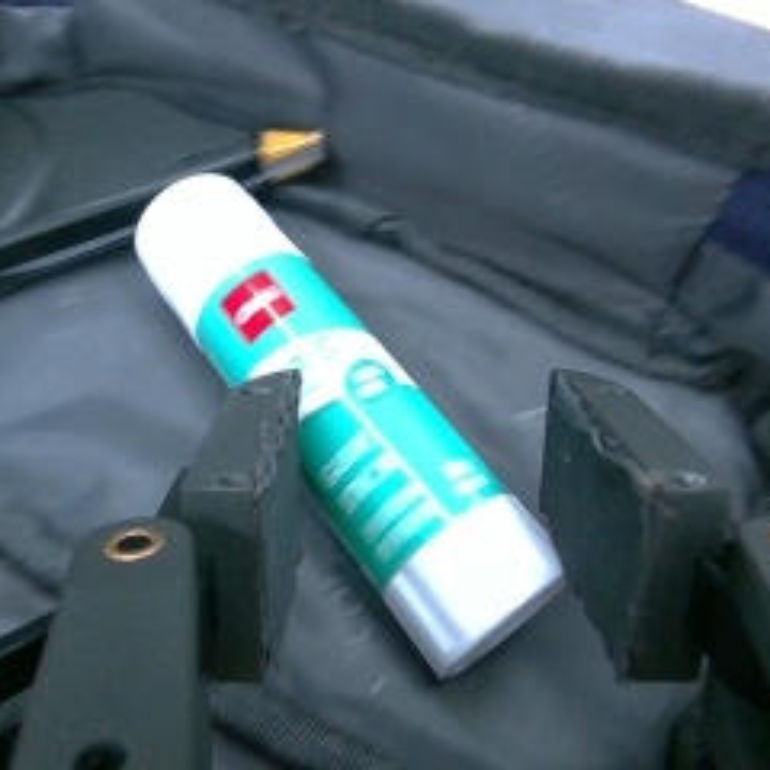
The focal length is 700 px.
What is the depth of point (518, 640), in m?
0.107
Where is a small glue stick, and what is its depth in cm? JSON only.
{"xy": [441, 537], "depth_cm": 9.4}
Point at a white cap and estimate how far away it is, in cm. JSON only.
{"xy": [206, 229], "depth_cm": 12.6}
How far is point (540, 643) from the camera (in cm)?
10.6
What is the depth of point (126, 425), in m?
0.131
